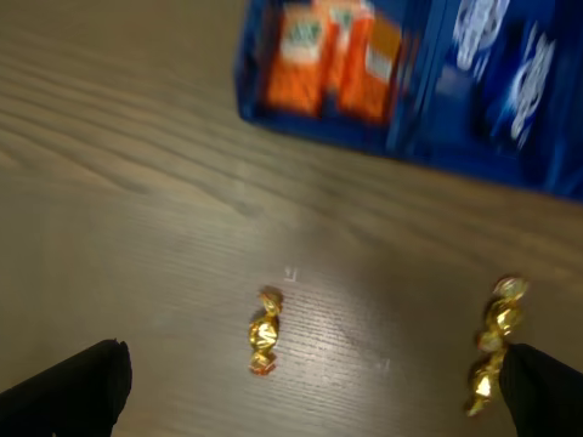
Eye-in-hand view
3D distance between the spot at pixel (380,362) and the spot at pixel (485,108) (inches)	7
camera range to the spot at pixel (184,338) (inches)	11
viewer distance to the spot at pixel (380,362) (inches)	11
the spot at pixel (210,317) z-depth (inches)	11
